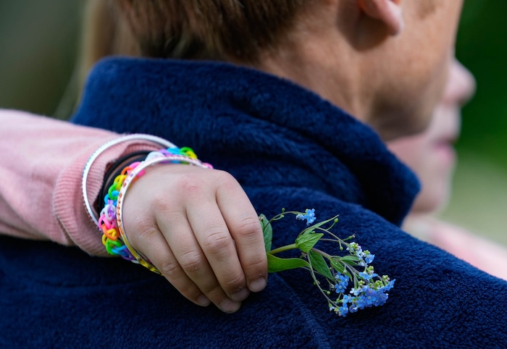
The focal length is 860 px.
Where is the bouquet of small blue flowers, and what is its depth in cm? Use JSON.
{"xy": [330, 266], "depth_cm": 41.4}
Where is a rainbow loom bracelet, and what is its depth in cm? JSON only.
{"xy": [118, 195], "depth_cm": 42.5}
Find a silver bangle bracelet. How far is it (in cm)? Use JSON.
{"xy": [103, 149], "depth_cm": 44.5}
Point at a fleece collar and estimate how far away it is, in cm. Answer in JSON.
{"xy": [249, 127], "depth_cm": 47.4}
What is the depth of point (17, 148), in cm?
48.0
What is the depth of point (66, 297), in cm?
47.2
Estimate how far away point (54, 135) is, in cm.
48.2
